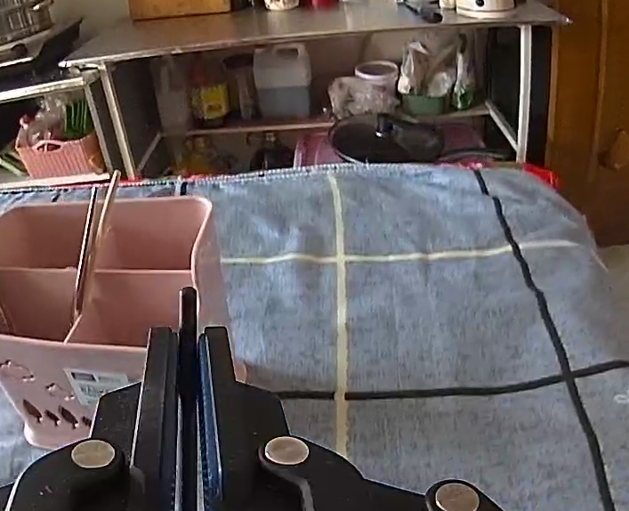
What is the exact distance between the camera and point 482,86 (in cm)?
153.2

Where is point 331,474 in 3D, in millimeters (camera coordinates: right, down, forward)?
(4, 33, 78)

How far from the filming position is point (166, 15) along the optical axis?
1.437 meters

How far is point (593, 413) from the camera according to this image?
0.321m

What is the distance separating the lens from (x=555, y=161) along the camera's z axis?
142.1cm

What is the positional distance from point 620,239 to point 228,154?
1.305 m

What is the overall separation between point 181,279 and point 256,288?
174mm

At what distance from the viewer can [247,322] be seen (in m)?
0.421

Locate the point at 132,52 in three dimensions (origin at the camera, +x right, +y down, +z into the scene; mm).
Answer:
(-402, -463, 1132)

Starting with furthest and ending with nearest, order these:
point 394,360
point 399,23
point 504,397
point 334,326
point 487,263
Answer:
point 399,23
point 487,263
point 334,326
point 394,360
point 504,397

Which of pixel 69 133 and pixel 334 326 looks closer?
pixel 334 326

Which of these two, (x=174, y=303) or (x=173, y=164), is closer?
(x=174, y=303)

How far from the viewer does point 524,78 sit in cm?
118.0

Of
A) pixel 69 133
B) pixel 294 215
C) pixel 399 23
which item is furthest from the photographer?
pixel 69 133

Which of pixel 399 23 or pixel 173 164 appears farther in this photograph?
pixel 173 164

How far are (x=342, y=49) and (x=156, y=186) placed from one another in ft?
3.632

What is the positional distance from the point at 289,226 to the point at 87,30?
4.471ft

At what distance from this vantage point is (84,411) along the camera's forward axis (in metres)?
0.301

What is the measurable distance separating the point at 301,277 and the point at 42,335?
22.3 cm

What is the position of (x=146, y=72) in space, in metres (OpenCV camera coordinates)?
(-0.469, -0.525, 1.452)

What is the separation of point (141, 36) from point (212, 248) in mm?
1181

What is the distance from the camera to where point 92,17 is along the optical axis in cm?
149.3

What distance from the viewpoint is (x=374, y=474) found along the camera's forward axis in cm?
30.9
